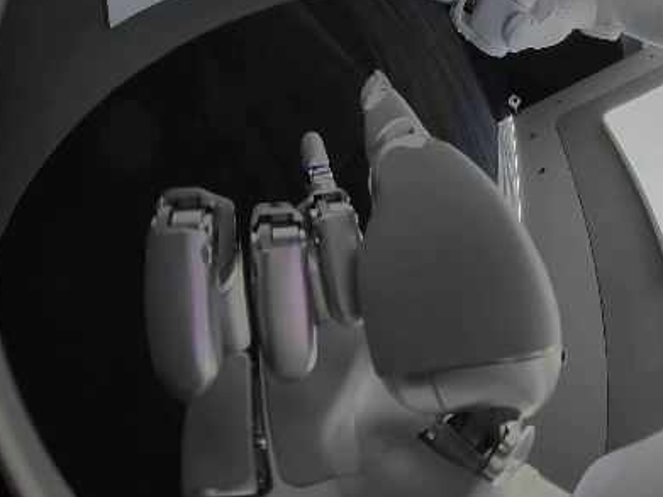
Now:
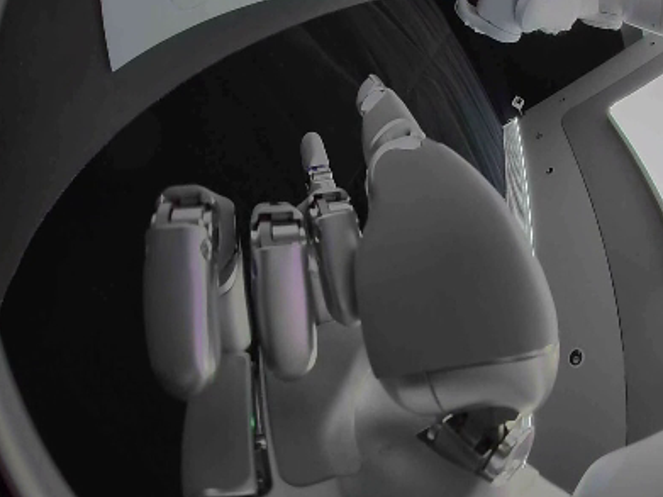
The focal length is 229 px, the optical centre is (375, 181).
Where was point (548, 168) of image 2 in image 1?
[540, 168]
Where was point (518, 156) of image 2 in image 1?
[511, 155]
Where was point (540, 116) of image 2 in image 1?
[535, 116]
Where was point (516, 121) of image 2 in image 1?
[511, 119]
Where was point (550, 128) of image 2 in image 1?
[544, 129]
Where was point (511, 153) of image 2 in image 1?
[504, 151]
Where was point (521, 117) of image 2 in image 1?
[516, 116]
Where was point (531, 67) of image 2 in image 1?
[529, 67]
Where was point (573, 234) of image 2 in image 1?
[562, 235]
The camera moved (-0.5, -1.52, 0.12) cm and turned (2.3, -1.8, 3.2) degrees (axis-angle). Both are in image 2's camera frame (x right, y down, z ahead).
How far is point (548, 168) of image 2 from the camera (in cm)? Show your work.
Same point in image 1: (540, 168)
Lens distortion: too large to triangulate
Estimated depth: about 175.1 cm
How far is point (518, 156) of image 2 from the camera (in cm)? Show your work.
Same point in image 1: (511, 155)
Lens distortion: too large to triangulate
Estimated depth: about 217.5 cm
